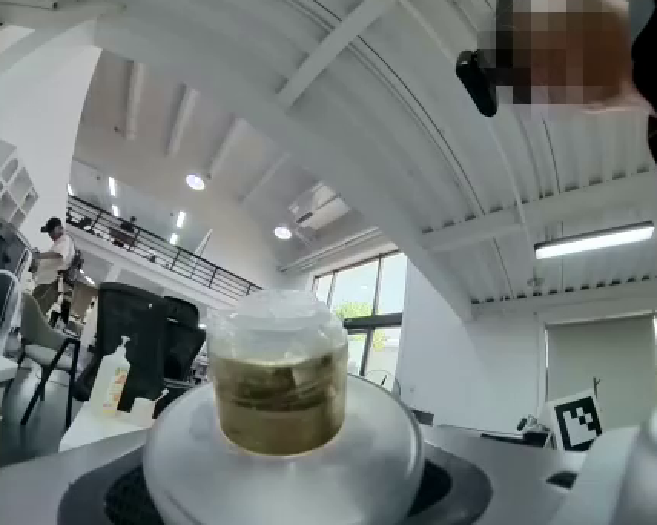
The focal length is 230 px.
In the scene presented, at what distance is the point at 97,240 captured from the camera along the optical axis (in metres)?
4.224

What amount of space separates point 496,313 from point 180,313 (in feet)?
13.448

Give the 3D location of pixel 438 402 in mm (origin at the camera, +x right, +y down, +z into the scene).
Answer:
(1791, 2072, 3092)

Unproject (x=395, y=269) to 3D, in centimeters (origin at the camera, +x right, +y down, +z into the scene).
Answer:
(157.5, 13.8, 552.3)

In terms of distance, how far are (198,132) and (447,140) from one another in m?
6.304

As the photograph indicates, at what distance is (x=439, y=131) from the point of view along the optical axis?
1603 millimetres

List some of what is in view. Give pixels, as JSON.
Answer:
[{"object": "bottle", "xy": [281, 402]}]

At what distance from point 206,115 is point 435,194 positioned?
5.864 metres

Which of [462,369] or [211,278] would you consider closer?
[462,369]

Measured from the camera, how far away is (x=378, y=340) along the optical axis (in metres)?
4.820

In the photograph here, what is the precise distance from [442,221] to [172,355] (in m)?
2.676

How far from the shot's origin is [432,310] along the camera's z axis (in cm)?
405.3

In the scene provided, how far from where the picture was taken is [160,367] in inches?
28.00

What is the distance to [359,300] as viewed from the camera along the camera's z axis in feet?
19.203

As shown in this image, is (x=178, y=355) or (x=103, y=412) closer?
(x=103, y=412)

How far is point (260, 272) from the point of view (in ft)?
25.233

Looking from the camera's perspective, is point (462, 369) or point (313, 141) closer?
point (313, 141)

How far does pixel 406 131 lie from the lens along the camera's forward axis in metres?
1.667
